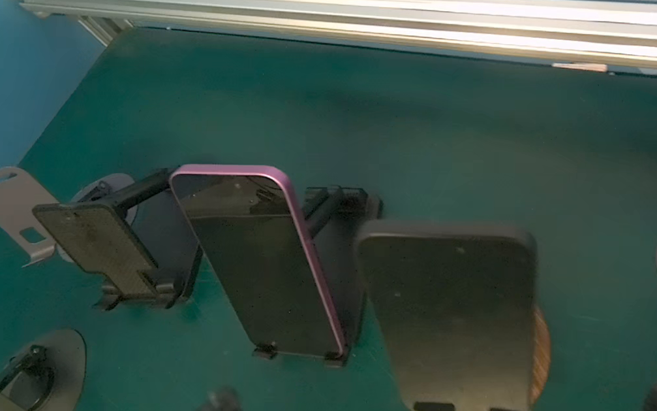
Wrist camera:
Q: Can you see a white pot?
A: no
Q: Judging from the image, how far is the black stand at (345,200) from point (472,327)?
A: approx 7.4 inches
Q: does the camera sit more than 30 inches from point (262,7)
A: no
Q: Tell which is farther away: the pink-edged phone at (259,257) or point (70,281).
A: That's point (70,281).
